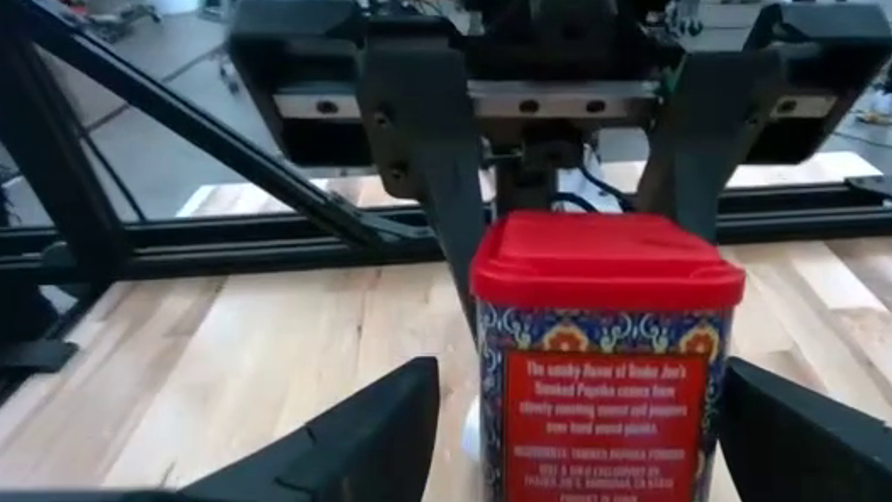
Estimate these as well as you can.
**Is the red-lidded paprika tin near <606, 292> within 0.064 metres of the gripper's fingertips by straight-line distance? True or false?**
True

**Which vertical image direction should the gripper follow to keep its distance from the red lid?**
Down

